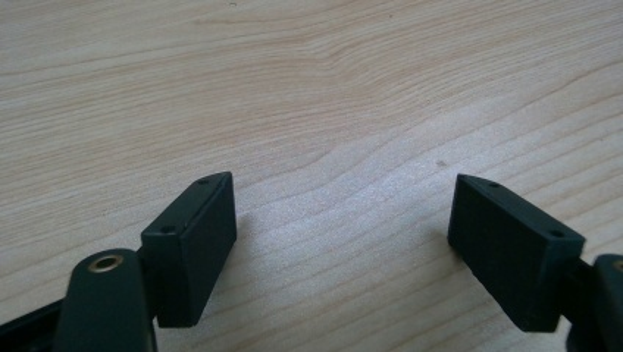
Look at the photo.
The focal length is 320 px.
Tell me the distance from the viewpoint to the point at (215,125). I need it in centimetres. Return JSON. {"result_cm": 13.4}
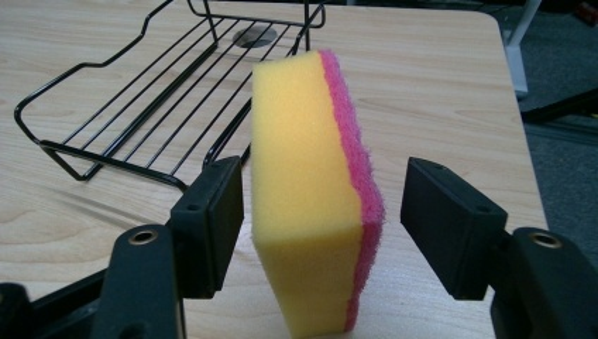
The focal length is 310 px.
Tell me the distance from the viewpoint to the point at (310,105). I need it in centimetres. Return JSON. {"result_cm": 9.0}
